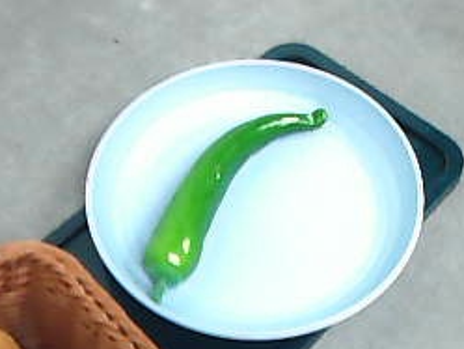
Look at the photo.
- Determine whether the plate at column 313, row 232 is narrower than 10 cm. (yes/no)
- No.
- Say the depth of the pepper at column 172, row 251. In cm, please.
- 48.3 cm.
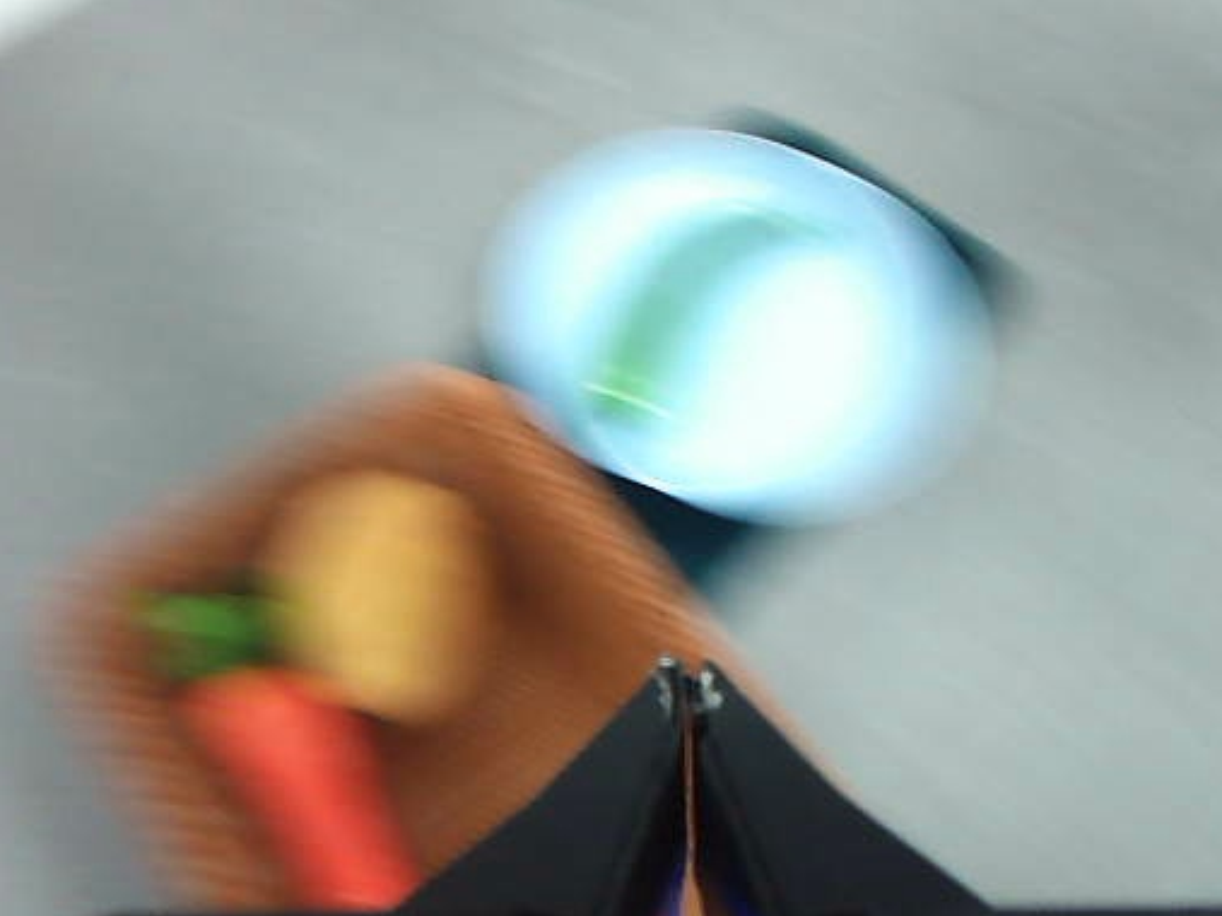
- Determine whether the yellow-brown potato at column 372, row 562 is narrower than 4.8 cm. (yes/no)
- No.
- Say the depth of the orange-red carrot at column 292, row 753. In cm, please.
- 39.7 cm.
